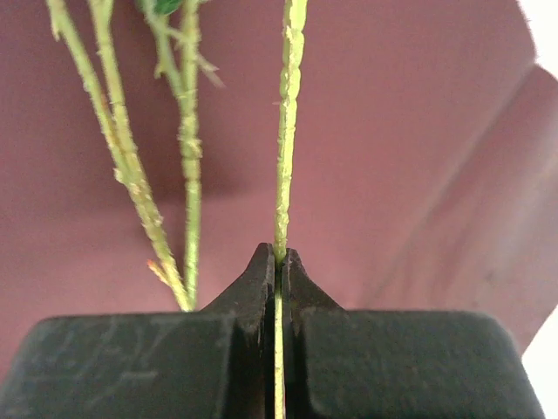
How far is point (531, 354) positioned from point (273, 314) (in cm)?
43.0

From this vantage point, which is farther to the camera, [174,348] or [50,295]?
[50,295]

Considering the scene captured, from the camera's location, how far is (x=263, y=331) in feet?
0.214

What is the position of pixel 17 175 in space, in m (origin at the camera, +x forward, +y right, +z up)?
(0.127, -0.097, 0.013)

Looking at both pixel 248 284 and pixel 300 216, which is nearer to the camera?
pixel 248 284

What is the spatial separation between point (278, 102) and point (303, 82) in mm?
16

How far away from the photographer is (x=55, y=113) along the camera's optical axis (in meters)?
0.126

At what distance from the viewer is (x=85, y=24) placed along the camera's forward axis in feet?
0.385

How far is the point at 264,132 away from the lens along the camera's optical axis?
16.2 centimetres

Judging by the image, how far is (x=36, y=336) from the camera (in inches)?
1.29

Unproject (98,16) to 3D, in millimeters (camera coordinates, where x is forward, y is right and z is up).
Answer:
(113, -59, 65)

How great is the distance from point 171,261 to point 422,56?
0.172m

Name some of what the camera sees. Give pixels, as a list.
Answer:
- single green stem (282, 131)

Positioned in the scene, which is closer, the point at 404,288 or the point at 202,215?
the point at 202,215

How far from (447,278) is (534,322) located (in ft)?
0.584

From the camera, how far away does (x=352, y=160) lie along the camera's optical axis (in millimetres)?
190

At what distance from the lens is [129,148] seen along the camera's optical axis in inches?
5.16

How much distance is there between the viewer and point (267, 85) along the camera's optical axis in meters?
0.155
